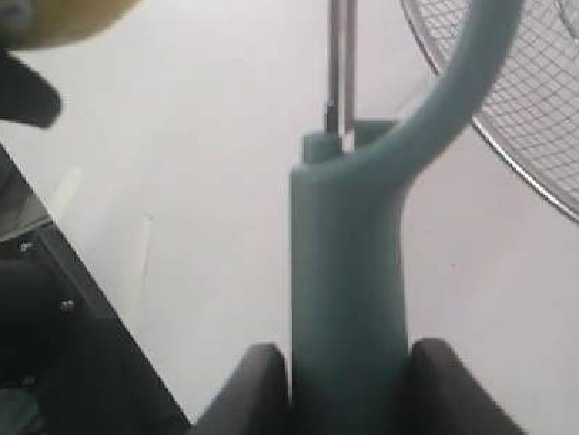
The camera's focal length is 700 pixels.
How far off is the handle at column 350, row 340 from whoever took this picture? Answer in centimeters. 10.4 centimeters
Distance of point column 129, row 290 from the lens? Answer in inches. 19.6 inches
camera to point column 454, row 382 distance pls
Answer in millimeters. 95 millimeters
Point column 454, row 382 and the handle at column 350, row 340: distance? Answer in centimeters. 1.7 centimeters
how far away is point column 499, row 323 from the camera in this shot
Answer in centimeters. 32.3 centimeters
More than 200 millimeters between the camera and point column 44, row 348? yes
